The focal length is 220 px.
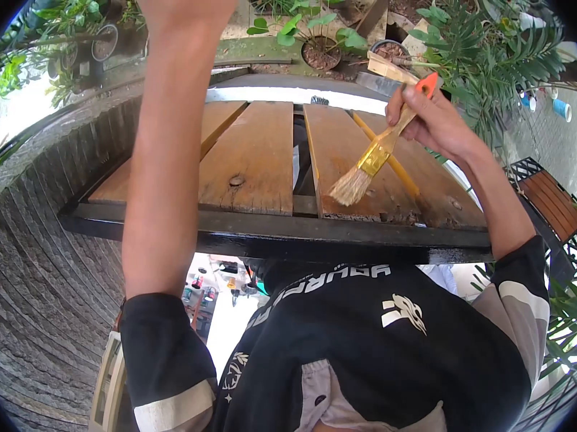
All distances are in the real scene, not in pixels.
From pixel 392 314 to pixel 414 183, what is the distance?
0.754ft

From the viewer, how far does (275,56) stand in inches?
59.62

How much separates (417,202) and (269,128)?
32.3cm

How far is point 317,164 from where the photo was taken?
329 millimetres

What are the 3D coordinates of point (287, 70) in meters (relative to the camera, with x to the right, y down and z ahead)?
(-0.004, -1.248, 1.604)

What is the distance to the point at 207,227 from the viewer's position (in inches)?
8.58

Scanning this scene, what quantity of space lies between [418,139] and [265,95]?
66.4cm

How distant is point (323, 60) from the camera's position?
127.6 cm

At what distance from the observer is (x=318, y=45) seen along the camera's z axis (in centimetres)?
120.8

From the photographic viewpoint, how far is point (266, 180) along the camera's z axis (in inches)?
11.00

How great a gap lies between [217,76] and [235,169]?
964 mm

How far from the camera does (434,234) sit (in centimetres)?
23.6

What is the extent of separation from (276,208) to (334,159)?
0.15 meters

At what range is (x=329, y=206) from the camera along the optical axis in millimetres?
244

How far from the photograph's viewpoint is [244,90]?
0.75 metres

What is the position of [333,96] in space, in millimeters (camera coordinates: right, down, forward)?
(182, -487, 799)

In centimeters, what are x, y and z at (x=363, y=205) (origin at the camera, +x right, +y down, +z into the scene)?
(8.9, -1.3, 25.3)
